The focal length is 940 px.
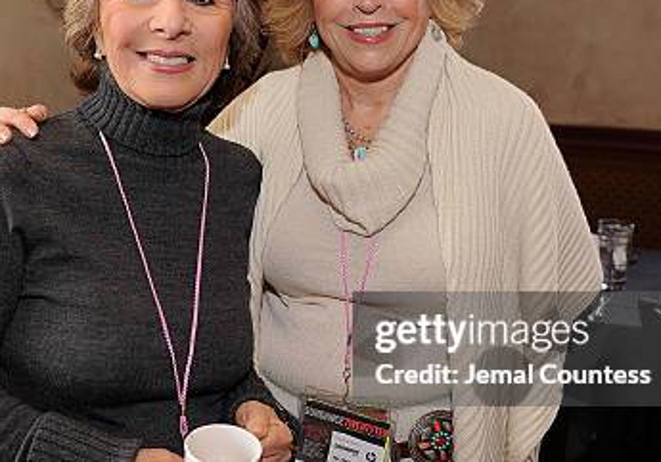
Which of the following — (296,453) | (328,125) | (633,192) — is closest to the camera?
(296,453)

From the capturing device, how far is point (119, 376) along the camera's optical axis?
1171 mm

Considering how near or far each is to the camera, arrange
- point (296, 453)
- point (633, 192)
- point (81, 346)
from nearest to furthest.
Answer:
point (81, 346), point (296, 453), point (633, 192)

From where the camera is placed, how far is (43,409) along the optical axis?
3.87ft

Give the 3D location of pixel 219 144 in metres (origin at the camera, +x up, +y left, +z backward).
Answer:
(0.13, 0.17, -1.43)

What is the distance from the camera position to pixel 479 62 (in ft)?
14.5

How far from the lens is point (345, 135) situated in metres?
1.68

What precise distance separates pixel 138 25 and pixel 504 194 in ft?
2.30

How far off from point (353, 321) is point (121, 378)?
486 mm

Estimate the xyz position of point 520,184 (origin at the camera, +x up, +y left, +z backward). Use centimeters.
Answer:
(8, -32, -162)

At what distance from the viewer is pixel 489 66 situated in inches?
174

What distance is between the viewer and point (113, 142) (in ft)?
4.13

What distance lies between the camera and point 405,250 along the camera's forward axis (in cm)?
156

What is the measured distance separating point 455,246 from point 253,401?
42cm

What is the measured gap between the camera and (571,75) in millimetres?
4288

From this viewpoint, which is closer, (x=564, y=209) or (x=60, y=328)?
(x=60, y=328)

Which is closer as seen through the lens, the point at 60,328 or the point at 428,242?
the point at 60,328

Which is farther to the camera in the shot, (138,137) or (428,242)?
(428,242)

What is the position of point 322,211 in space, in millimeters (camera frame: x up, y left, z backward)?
(33, 14, -1601)

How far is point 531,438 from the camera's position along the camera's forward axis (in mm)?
1678

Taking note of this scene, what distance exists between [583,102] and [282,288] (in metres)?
3.02

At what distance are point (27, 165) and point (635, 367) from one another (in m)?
1.79

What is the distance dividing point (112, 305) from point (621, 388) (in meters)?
1.75
